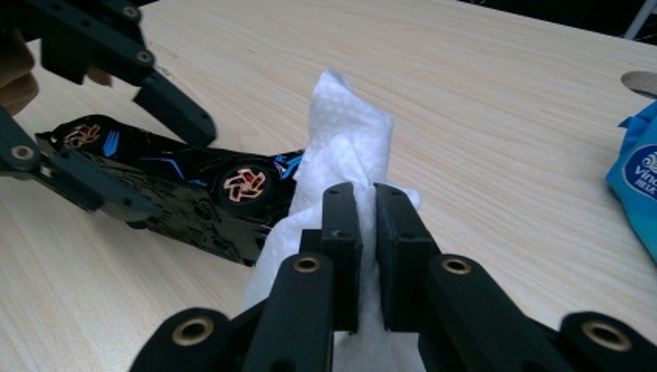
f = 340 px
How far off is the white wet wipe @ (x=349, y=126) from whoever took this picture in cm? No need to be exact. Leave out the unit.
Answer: 13
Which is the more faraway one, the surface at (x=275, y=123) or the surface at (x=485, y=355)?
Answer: surface at (x=275, y=123)
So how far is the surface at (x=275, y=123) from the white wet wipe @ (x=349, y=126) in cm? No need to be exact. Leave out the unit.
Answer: 15
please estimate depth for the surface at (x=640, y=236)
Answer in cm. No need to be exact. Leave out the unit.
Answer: 18
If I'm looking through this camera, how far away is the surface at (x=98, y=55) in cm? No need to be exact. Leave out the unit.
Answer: 15
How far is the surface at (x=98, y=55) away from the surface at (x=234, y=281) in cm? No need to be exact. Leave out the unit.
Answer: 12
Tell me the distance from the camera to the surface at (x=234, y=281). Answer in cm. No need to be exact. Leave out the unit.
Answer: 17
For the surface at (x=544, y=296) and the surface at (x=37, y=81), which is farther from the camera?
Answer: surface at (x=37, y=81)
